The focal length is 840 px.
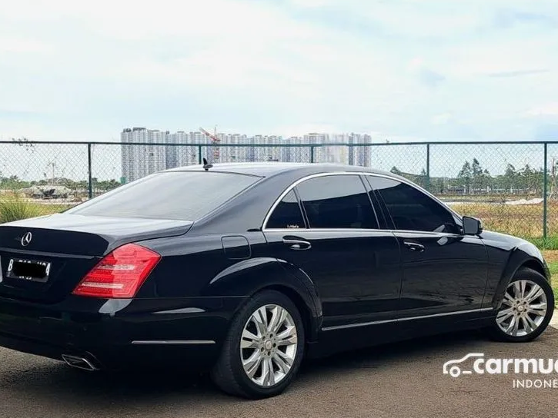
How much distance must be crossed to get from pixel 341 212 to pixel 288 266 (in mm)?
851

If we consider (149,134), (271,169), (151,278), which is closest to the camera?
(151,278)

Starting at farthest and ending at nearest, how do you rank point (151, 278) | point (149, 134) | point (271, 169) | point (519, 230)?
point (149, 134) > point (519, 230) > point (271, 169) > point (151, 278)

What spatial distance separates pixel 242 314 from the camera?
546 cm

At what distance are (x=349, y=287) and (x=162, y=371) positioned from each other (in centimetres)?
160

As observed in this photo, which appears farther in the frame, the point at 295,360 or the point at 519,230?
the point at 519,230

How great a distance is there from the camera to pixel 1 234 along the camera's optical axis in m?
5.69

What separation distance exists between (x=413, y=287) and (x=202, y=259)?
2078mm

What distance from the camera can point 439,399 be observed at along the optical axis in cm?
572

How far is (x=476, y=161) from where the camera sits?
1804 cm

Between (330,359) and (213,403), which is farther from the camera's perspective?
(330,359)

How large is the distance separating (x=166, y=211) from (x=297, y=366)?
141 cm

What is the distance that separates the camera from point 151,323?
203 inches

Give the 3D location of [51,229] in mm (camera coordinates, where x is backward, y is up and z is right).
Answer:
(-5441, -132, -1475)

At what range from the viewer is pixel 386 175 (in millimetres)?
6948

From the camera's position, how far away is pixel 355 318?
6260 mm

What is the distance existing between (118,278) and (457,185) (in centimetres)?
1386

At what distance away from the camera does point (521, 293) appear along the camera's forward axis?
25.4 feet

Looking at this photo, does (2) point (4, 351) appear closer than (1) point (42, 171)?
Yes

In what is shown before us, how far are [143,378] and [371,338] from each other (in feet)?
5.70

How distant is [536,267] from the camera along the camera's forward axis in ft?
26.2

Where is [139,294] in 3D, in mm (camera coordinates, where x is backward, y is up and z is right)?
(-5096, -519, -843)

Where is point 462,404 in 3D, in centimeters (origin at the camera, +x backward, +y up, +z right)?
(-560, -129, 121)
